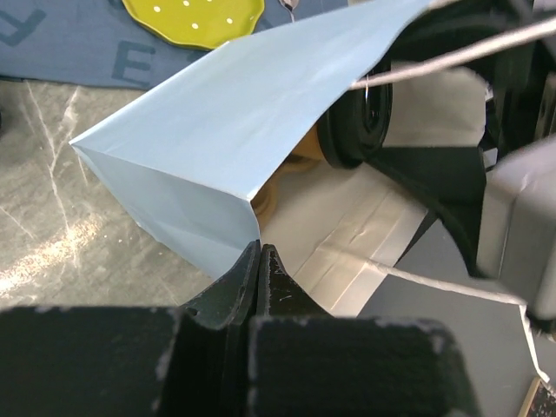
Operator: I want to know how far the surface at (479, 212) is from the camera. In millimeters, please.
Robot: 184mm
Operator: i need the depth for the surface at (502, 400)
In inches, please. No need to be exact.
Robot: 21in
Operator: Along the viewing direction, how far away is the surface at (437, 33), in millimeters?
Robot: 154mm
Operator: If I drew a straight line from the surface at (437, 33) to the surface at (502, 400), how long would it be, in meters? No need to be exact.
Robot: 0.59m
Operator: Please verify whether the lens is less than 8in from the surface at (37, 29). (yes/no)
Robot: no
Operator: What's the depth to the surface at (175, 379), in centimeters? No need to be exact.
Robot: 4cm
